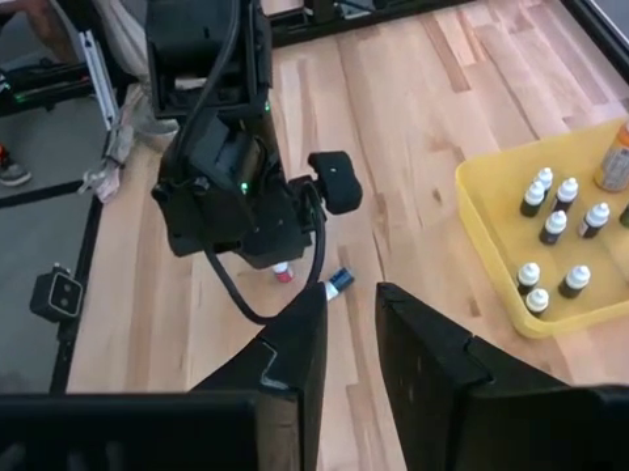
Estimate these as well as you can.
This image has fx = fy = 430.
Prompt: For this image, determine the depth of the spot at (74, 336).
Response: about 499 mm

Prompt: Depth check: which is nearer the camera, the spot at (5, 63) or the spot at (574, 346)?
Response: the spot at (574, 346)

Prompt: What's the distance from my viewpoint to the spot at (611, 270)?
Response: about 422 mm

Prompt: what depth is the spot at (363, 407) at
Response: about 401 mm

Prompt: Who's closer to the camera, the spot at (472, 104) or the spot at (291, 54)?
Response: the spot at (472, 104)

